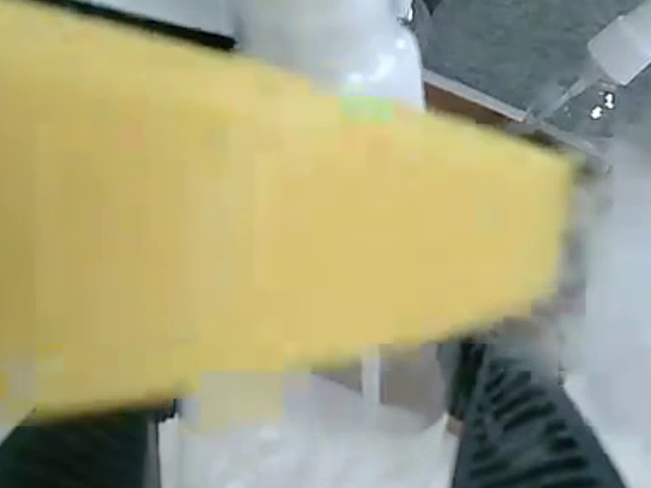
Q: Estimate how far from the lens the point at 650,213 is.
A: about 431 millimeters
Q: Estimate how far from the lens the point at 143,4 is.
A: about 488 millimeters
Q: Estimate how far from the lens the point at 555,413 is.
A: about 101 millimeters
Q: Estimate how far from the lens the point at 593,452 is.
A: about 93 millimeters
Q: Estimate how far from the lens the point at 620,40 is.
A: about 294 millimeters
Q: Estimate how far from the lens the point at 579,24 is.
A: about 430 millimeters
